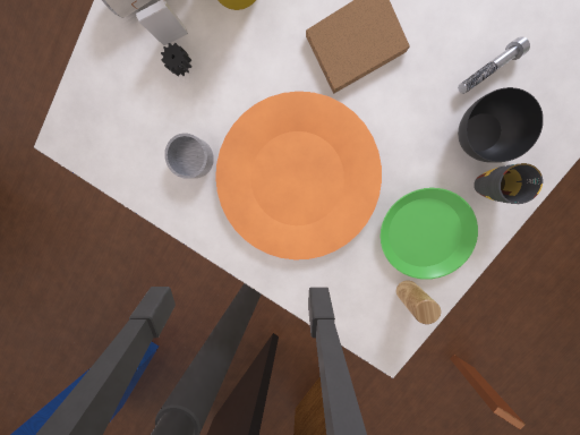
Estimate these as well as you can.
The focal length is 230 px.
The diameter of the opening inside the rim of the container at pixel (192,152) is 59 mm.
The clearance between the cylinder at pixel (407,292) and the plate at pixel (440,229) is 10 mm.
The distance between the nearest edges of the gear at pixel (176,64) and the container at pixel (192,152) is 93 mm.
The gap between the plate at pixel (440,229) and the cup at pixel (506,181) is 21 mm.
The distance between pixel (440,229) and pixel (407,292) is 113 mm.
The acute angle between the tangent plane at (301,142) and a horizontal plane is 0 degrees.
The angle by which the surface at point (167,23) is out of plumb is 0 degrees.
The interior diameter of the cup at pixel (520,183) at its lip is 48 mm.
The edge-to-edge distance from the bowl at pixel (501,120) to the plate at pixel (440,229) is 51 mm.
